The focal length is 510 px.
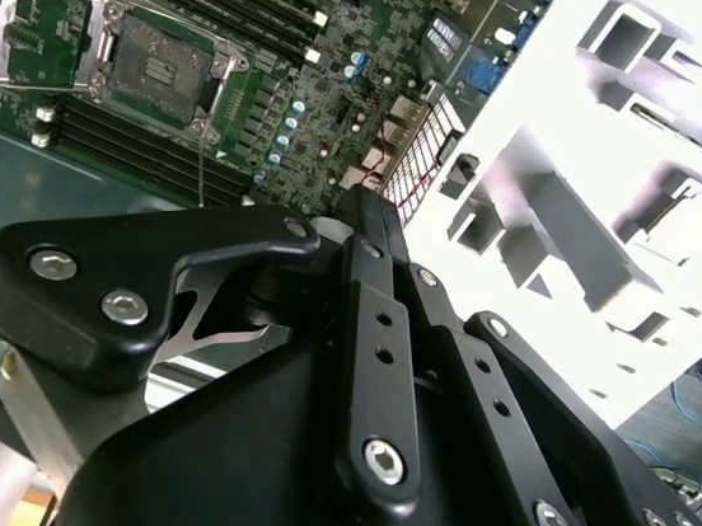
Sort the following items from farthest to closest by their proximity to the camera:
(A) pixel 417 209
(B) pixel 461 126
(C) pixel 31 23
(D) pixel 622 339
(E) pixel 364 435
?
(D) pixel 622 339 → (C) pixel 31 23 → (B) pixel 461 126 → (A) pixel 417 209 → (E) pixel 364 435

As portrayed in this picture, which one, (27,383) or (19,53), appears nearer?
(27,383)

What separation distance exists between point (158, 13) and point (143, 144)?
0.089 m

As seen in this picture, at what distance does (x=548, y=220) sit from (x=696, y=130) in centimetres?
12.1

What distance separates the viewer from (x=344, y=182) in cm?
33.5

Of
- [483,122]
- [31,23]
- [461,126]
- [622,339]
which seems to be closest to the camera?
[483,122]

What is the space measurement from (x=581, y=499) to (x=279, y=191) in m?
0.311

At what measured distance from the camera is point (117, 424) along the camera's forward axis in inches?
2.65

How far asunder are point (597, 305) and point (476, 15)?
16.2 cm

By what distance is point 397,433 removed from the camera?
0.226 feet

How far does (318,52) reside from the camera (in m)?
0.303

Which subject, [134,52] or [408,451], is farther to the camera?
[134,52]

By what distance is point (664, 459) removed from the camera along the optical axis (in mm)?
1875

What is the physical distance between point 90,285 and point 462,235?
331 mm

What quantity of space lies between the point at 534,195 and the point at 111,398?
14.56 inches

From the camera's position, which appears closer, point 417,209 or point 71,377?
point 71,377

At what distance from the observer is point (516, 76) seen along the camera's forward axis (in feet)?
0.597

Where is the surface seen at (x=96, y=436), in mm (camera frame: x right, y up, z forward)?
(-33, -23, 64)

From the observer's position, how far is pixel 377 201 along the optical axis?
15.7 cm

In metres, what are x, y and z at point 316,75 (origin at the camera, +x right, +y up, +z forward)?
(-0.023, 0.123, 0.325)

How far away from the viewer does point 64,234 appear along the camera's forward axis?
0.257 ft

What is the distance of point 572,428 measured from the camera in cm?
9.6

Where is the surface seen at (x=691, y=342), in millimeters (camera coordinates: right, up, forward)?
(315, -74, 480)
